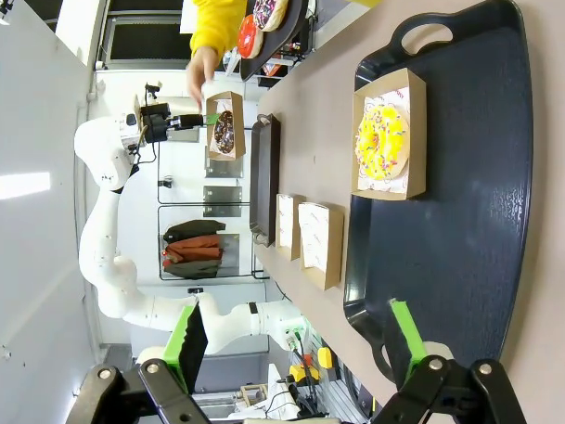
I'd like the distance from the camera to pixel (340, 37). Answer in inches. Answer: About 22.1 in
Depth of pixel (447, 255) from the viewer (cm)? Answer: About 32.0 cm
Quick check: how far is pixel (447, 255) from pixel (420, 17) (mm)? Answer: About 255 mm
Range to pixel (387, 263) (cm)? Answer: About 42.8 cm
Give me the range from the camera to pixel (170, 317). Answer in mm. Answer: About 1068 mm
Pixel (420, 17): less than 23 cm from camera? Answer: Nope
